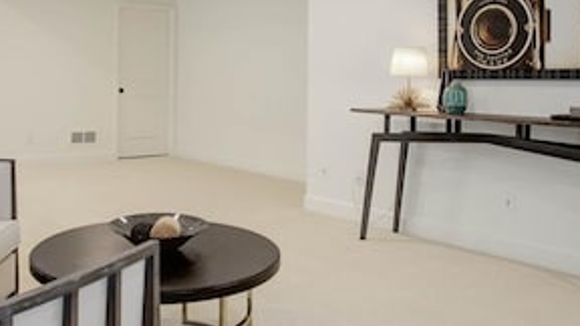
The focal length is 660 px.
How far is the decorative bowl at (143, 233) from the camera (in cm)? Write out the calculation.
Opposite edges: (110, 221), (208, 225)
Real size ~ 36.2 cm
Size in the image = sqrt((208 - 110)**2 + (225 - 221)**2) = 98 px
Depth = focal length * real size / size in the image = 660 * 36.2 / 98 = 243.8 cm
